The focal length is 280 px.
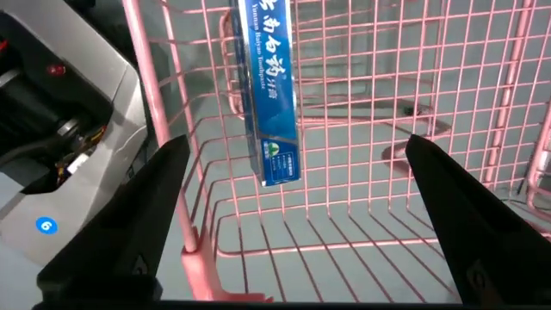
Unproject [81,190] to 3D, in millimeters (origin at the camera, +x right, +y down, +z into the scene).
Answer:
(-491, 87, 732)

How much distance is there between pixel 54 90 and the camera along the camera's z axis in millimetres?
635

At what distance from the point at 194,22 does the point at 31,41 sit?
37.5cm

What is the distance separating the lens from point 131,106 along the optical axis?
676mm

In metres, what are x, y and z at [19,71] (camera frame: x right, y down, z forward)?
(-0.583, -0.199, 0.657)

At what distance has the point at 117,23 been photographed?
786 millimetres

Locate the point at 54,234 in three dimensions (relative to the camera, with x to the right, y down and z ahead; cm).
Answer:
(-58.6, 21.0, 76.8)

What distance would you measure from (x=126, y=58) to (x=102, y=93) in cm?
9.9

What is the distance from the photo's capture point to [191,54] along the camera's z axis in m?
0.827

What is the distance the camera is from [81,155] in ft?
2.554

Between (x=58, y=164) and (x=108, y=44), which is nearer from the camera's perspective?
(x=108, y=44)

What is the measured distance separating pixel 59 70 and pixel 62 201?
0.337 m

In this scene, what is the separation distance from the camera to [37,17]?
23.57 inches

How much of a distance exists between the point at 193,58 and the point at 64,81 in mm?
330

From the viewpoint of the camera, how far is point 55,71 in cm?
62.2

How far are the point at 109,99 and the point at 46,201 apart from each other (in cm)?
33.4

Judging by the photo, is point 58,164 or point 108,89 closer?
point 108,89

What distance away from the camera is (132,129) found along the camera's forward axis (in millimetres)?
700

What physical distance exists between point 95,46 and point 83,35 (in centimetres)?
3.1

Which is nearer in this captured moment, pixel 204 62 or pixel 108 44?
pixel 108 44

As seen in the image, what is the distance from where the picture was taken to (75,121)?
28.68 inches
